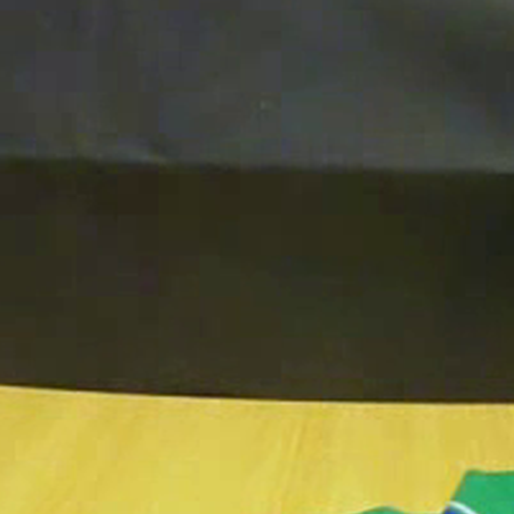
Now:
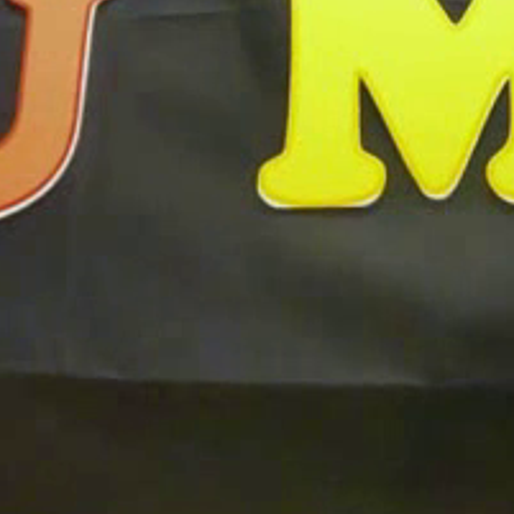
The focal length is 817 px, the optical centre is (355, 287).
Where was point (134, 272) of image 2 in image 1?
[182, 8]
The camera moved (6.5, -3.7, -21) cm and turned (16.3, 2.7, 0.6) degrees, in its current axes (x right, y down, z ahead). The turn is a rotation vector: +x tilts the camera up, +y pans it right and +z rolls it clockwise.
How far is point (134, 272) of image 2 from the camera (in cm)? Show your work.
In image 1: (182, 8)
Lens distortion: too large to triangulate
Depth by eye ≈ 67.4 cm
